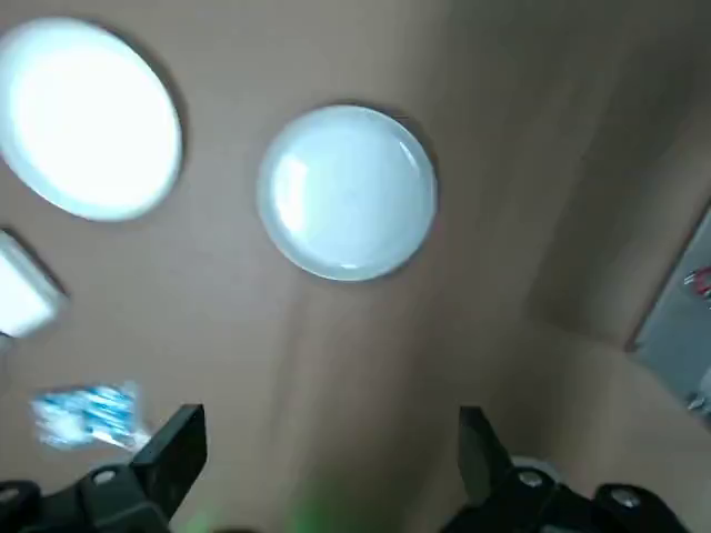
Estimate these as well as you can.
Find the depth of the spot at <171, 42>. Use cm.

41.7 cm

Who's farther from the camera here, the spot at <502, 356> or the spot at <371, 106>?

the spot at <502, 356>

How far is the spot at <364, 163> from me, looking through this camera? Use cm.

45.6 cm

